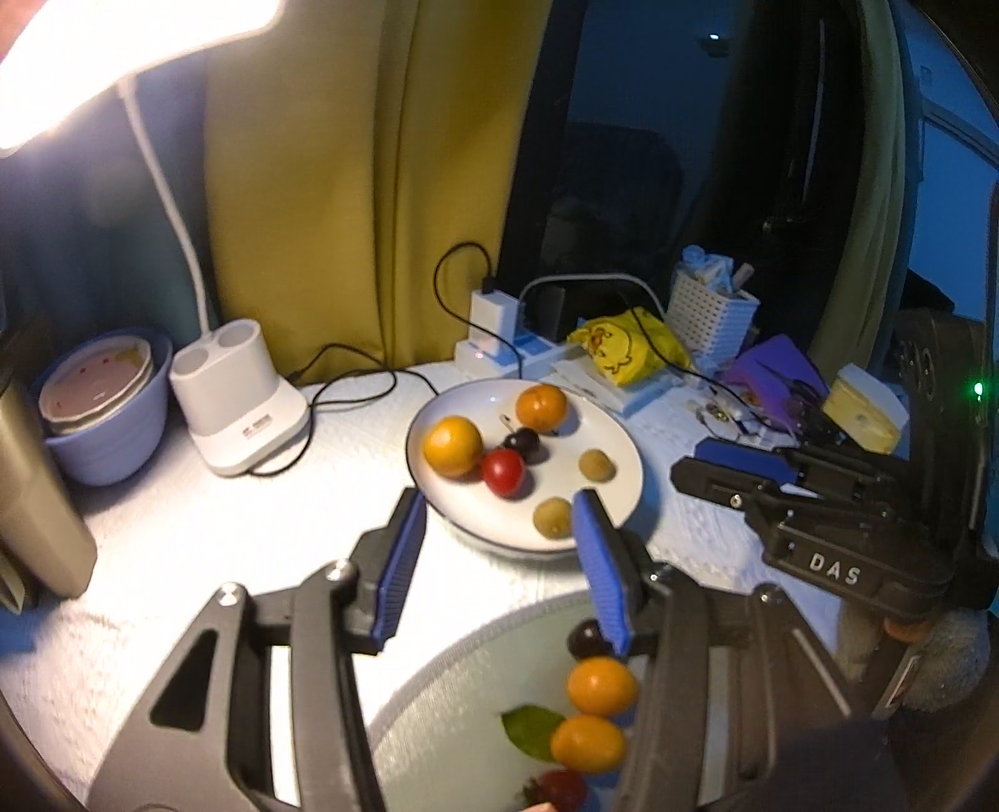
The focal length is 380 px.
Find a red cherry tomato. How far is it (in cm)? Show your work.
Location: (504, 469)
Endpoints: (487, 454), (519, 486)
Apparent size = √((519 − 487)² + (486 − 454)²) = 45 px
True size ≈ 3.1 cm
Distance from the camera = focal length × true size / apparent size = 380 × 3.1 / 45 = 26.2 cm
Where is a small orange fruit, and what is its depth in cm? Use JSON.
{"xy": [601, 686], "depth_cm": 13.9}
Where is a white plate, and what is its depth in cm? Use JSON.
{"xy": [501, 525], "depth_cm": 24.5}
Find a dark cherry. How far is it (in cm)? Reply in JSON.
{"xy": [584, 641], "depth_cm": 16.6}
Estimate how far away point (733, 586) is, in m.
0.22
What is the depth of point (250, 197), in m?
0.21
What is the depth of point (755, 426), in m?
0.37
